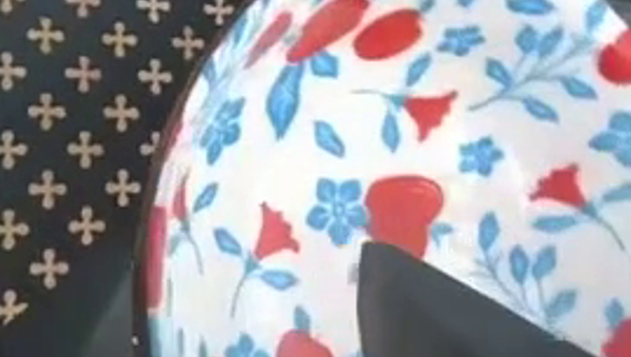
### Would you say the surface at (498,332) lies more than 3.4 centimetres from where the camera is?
Yep.

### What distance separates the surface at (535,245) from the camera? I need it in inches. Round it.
7 inches.

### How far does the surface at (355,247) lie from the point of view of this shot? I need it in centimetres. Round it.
18 centimetres.

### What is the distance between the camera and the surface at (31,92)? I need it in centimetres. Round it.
15 centimetres.

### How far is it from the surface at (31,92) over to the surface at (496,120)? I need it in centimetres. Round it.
10 centimetres.

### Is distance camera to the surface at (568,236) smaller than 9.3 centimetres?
Nope.

